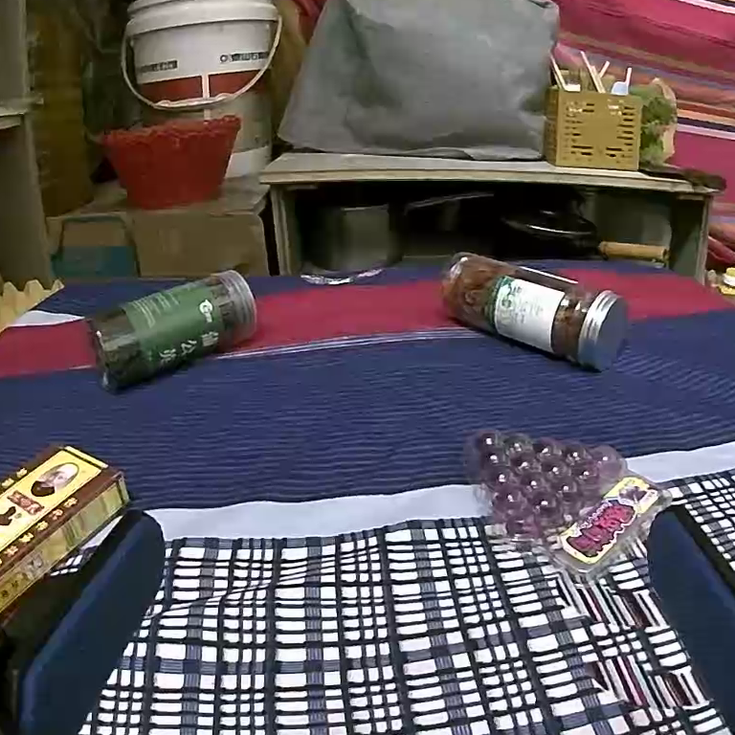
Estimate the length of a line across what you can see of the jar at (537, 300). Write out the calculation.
Real size ≈ 5.6 cm
Edges: (522, 343), (547, 273)
Size in the image = sqrt((547 - 522)^2 + (343 - 273)^2) = 74 px
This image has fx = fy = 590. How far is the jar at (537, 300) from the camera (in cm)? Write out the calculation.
Depth = focal length * real size / size in the image = 590 * 5.6 / 74 = 44.6 cm
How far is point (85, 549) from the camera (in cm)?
25.7
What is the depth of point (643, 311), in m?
0.49
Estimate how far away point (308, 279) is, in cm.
55.7
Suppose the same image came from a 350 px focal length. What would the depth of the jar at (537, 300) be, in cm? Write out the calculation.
Depth = focal length * real size / size in the image = 350 * 5.6 / 74 = 26.5 cm
